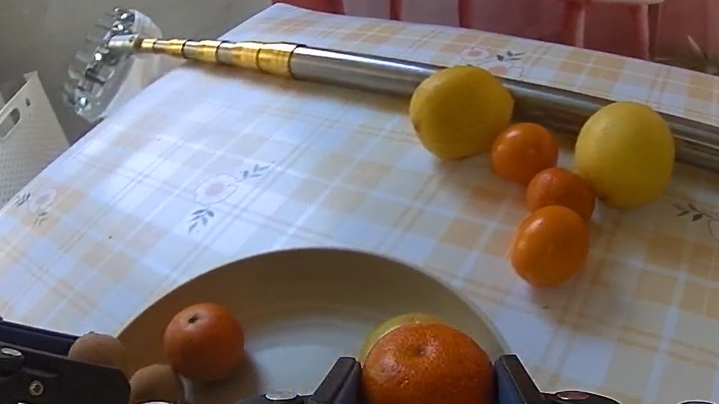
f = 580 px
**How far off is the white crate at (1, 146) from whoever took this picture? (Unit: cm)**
91.5 cm.

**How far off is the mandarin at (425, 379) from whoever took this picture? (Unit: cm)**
12.5 cm.

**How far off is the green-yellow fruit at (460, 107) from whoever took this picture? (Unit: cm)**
32.9 cm.

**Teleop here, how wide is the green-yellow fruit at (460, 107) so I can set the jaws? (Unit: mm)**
60 mm.

